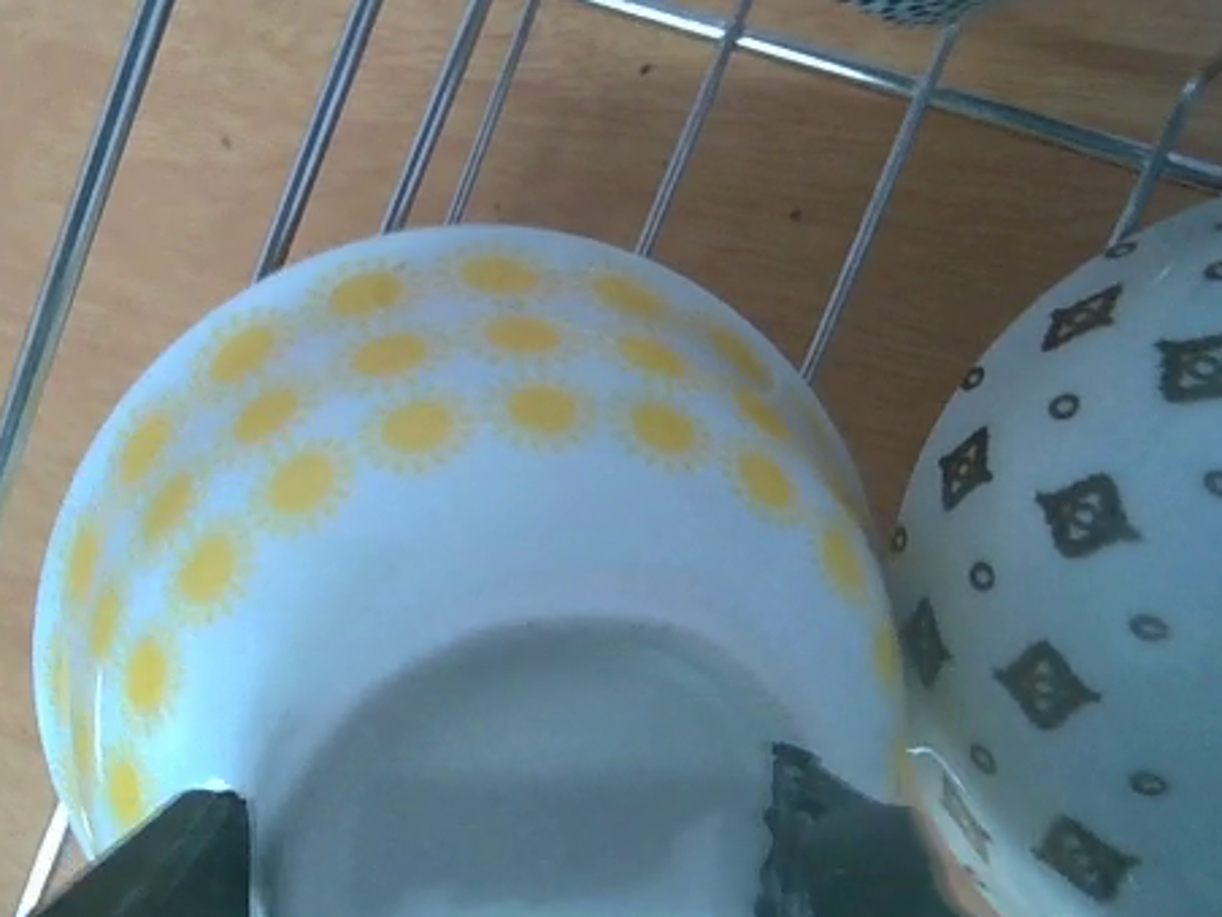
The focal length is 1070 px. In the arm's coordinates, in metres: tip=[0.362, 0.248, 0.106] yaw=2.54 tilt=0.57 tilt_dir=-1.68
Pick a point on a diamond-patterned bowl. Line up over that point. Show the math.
Diamond-patterned bowl: pixel (1155, 645)
Where the gripper would land: (504, 850)
Error right in the image ≈ 0.057 m
Error up in the image ≈ 0.017 m
Image right, in the arm's axes = (cos(yaw), sin(yaw)) = (cos(2.54), sin(2.54)) = (-0.824, 0.566)
Image up, in the arm's axes = (-sin(yaw), cos(yaw)) = (-0.566, -0.824)
Move = error right * image right + error up * image up = 0.057 * (-0.824, 0.566) + 0.017 * (-0.566, -0.824) = (-0.057, 0.018) m
New position = tip + move = (0.362, 0.248) + (-0.057, 0.018) = (0.305, 0.266) m
Distance to move = sqrt((-0.057)^2 + 0.018^2) = 0.060 m
Lined up to begin with (within 0.02 m)? 0.060 >= 0.02, so no
